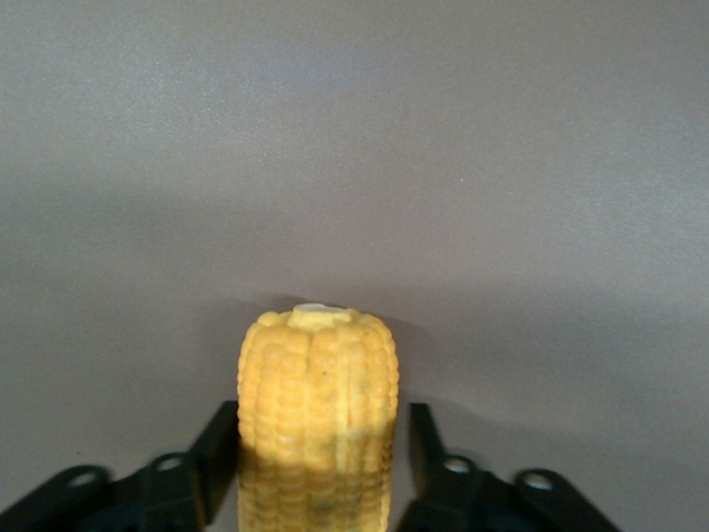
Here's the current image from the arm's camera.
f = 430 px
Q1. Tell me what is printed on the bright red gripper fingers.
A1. The gripper fingers are black, with no visible print

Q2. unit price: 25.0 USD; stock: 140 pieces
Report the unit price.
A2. 25.0 USD

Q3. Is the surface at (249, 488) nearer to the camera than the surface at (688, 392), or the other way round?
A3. The surface at (249, 488).

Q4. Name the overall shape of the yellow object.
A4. Roughly cylindrical

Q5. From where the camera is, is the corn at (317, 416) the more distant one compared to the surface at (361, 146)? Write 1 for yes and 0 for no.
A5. 0

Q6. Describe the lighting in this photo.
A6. Dim and uneven, with soft shadows

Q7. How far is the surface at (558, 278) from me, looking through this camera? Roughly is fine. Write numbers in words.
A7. Six inches.

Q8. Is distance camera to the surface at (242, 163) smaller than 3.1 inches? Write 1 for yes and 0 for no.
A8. 0

